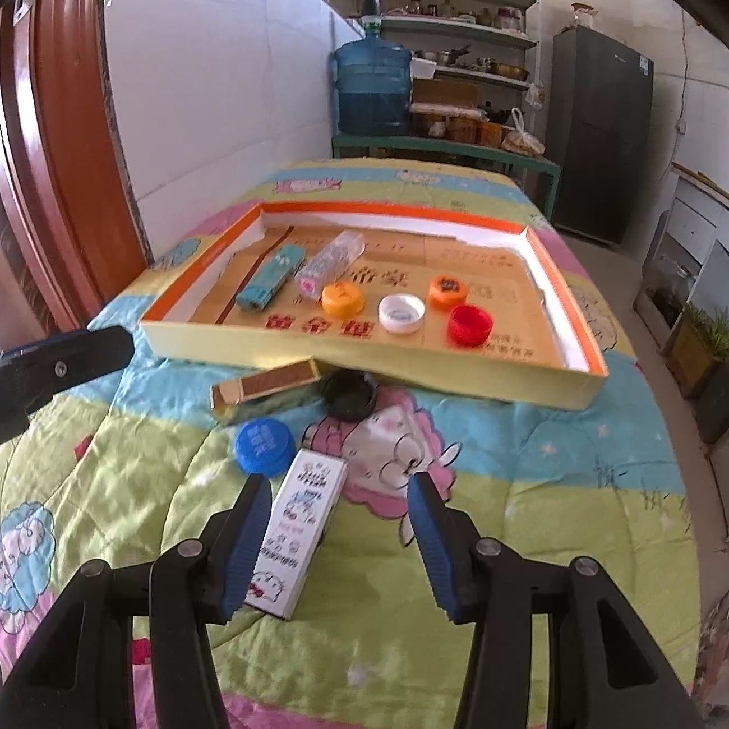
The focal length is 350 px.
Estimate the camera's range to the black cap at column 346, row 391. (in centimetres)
18.5 cm.
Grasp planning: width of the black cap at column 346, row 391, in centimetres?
Approximately 2.9 cm.
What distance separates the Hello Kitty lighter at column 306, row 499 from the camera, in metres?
Approximately 0.143 m.
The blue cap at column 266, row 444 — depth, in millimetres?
161 mm, roughly.
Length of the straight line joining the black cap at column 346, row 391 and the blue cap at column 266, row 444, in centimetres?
I'd say 5.2 cm.
